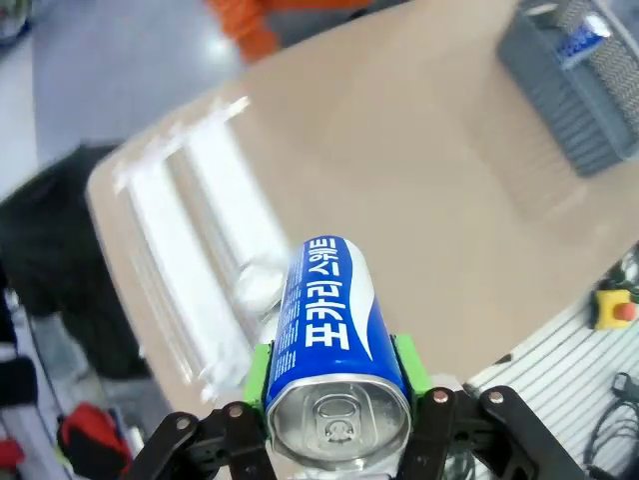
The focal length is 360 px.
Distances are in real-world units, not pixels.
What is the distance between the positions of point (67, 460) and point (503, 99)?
81.90 inches

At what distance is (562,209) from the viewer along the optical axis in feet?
1.618

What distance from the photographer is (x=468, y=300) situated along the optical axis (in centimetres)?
48.9

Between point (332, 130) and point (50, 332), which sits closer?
point (332, 130)

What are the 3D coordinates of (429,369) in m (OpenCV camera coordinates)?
(0.146, 0.156, 0.482)

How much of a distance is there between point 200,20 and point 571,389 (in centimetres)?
228.8

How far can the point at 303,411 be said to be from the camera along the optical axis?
0.361 feet

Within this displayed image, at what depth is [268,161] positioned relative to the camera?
0.523 m

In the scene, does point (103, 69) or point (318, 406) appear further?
point (103, 69)

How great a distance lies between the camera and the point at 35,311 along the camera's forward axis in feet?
2.896

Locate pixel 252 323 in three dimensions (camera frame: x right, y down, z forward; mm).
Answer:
(-106, 91, 499)

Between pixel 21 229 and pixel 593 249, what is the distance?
132.0cm

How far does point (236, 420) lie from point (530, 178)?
0.561 m

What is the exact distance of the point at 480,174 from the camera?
0.505 m

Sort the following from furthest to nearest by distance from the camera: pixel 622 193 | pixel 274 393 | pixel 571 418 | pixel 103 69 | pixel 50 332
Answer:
pixel 103 69 > pixel 50 332 > pixel 571 418 > pixel 622 193 > pixel 274 393

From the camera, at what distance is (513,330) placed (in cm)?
48.1

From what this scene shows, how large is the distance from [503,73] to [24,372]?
1.830m

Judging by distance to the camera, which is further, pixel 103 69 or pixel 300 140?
pixel 103 69

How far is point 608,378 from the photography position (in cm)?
58.4

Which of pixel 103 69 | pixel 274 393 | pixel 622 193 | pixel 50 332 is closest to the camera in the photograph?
pixel 274 393

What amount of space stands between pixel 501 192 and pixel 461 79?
0.202 metres

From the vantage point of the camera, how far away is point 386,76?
0.527 meters

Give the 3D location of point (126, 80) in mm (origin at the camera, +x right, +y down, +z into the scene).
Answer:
(-1135, -1010, 1652)
